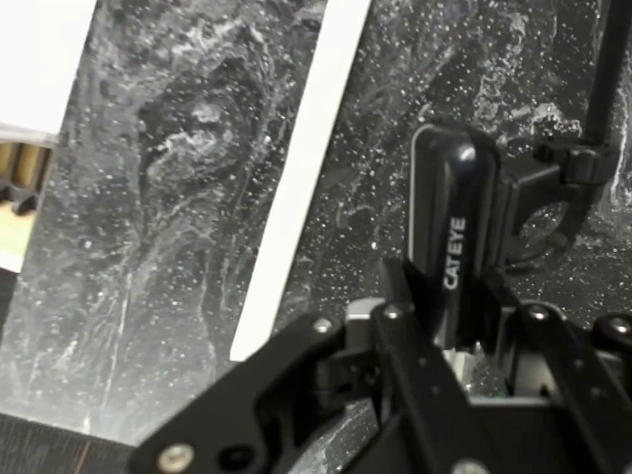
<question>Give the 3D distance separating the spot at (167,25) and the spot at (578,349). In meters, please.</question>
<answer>about 0.212 metres</answer>
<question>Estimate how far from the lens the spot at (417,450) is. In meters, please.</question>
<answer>about 0.075 metres</answer>
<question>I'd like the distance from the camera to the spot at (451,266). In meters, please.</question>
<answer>about 0.135 metres</answer>
